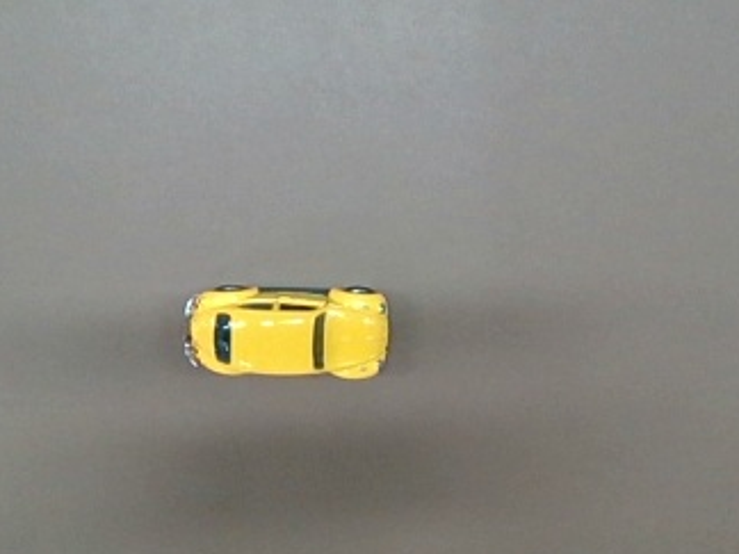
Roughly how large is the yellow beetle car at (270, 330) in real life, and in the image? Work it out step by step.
Physical size ≈ 10.6 cm
Edge pixels: (187, 329), (388, 333)
Size in pixels = √((388 − 187)² + (333 − 329)²) = 201 px
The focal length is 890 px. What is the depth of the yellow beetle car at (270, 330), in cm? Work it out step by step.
Distance from the camera = focal length × physical size ÷ size in pixels = 890 × 10.6 ÷ 201 = 46.9 cm
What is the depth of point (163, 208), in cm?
47.8
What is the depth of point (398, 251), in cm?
48.6
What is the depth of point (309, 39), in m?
0.47
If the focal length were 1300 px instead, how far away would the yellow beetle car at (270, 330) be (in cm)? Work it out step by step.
Distance from the camera = focal length × physical size ÷ size in pixels = 1300 × 10.6 ÷ 201 = 68.6 cm
